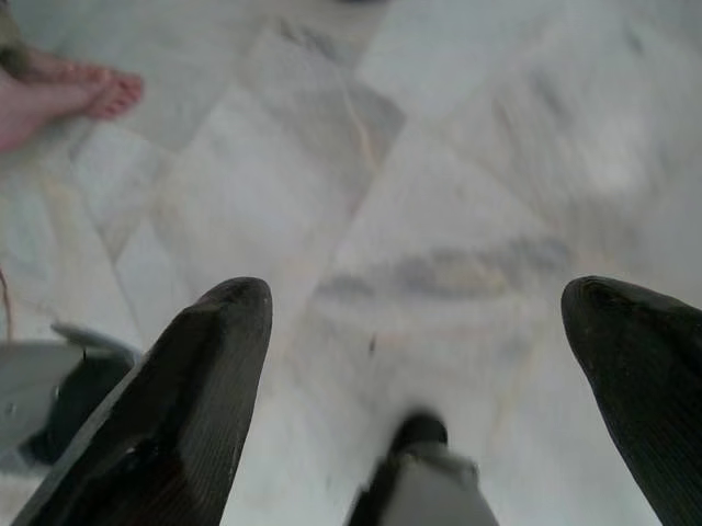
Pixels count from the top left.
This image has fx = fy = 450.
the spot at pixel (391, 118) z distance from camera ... 29.5 inches.
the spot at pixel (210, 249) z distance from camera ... 29.0 inches.
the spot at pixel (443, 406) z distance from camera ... 25.0 inches.
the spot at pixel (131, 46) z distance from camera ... 34.0 inches.
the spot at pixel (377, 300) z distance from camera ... 26.8 inches.
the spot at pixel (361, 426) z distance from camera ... 25.2 inches.
